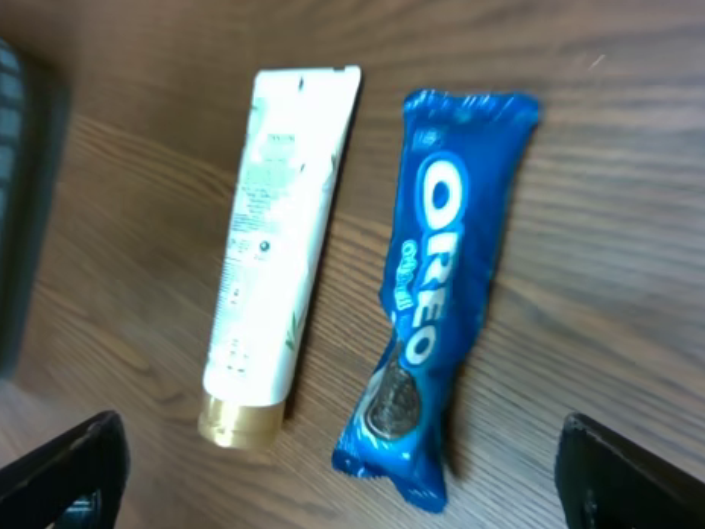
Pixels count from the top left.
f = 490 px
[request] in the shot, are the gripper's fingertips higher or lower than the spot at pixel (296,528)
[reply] Higher
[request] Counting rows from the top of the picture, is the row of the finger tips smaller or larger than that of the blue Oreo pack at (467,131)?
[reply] Larger
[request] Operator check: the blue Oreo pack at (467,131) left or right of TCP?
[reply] Right
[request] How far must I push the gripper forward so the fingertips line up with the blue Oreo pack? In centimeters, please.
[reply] 14.1 cm
